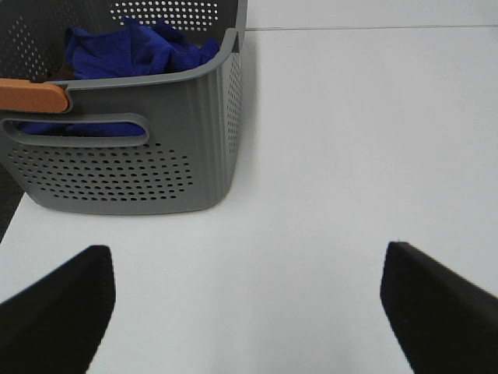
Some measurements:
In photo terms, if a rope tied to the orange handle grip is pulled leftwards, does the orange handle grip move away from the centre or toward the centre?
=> away from the centre
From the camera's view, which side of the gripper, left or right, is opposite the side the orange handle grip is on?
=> right
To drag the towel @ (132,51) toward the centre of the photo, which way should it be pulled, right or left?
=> right
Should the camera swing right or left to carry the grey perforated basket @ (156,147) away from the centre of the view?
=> right
